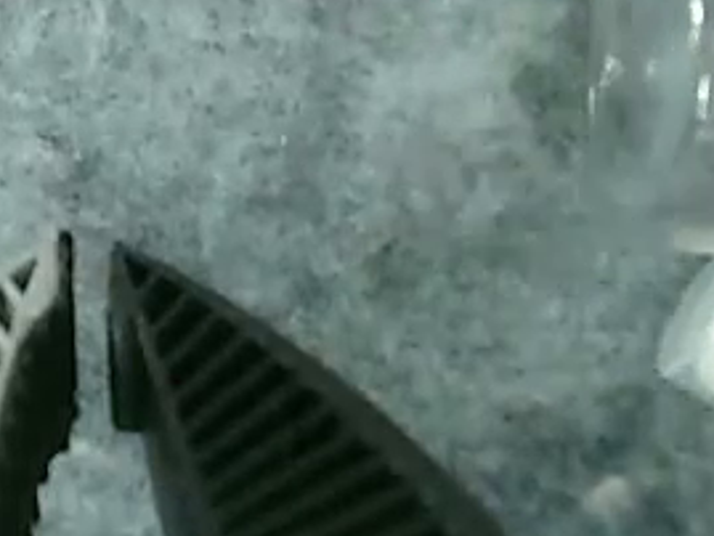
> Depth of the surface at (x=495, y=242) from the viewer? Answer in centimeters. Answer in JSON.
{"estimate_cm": 14.8}
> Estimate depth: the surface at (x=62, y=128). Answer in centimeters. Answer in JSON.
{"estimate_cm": 14.7}
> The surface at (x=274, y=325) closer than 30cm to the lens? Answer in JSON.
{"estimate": true}
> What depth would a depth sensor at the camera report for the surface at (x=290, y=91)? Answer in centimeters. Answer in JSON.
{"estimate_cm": 14.8}
